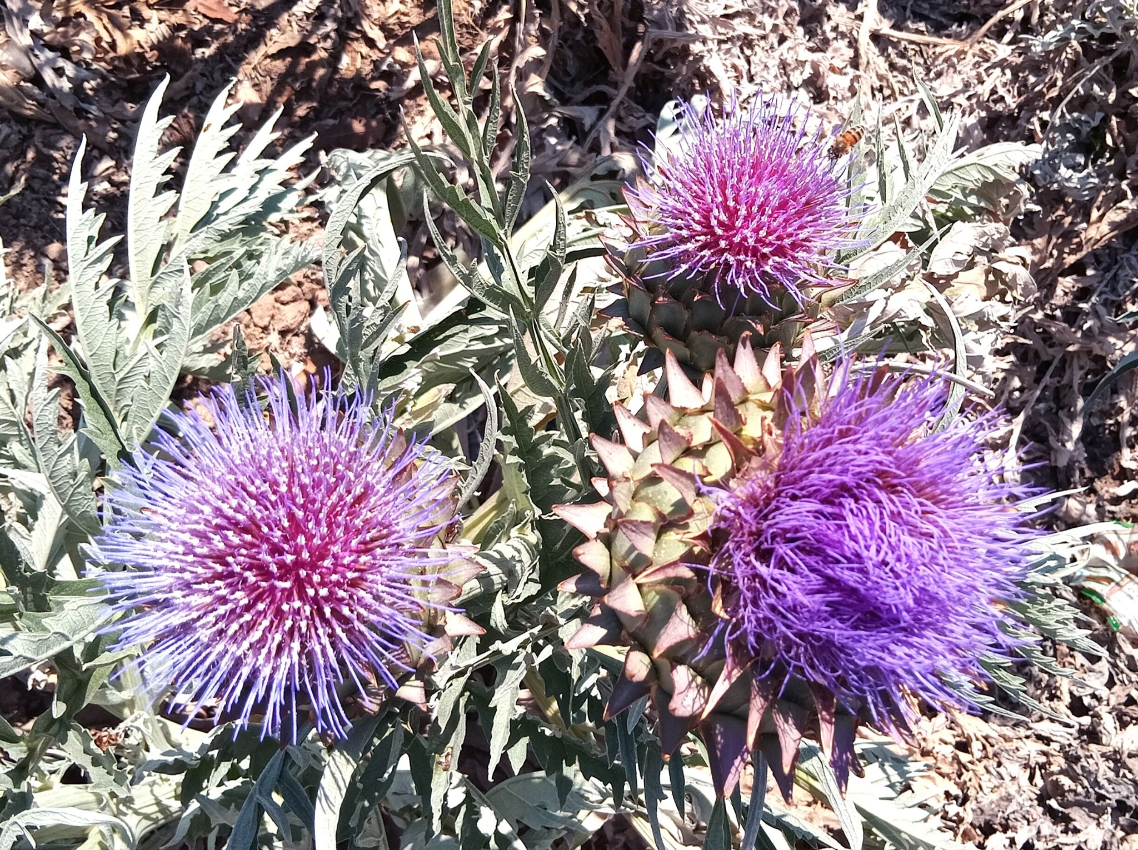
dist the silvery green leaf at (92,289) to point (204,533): 103 mm
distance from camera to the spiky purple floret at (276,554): 364 mm
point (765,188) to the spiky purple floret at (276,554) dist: 209 mm
